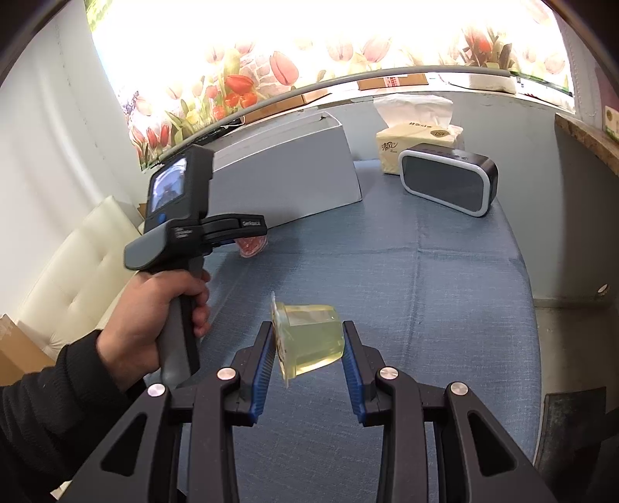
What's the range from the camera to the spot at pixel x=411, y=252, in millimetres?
238

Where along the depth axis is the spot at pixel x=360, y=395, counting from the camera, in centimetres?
7.2

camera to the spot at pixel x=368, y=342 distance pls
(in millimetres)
186

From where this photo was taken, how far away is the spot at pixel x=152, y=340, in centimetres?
15.6

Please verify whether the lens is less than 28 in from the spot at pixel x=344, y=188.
yes

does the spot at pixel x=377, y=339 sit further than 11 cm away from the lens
yes

